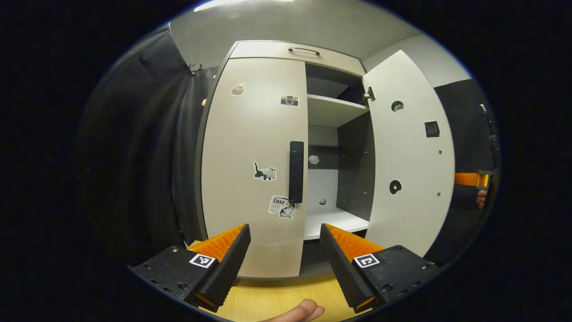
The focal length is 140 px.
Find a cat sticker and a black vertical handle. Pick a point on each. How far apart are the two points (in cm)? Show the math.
Cat sticker: at (265, 175), depth ≈ 32.2 cm
Black vertical handle: at (296, 146), depth ≈ 32.2 cm
Offset in the image plane ≈ 10.4 cm
Depth offset = 32.2 − 32.2 = 0.0 cm
Straight-line distance = √(offset in the image plane² + depth offset²) = √(10.4² + 0.0²) = 10.4 cm
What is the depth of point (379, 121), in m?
0.345
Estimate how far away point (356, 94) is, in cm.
45.2
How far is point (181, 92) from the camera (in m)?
0.640
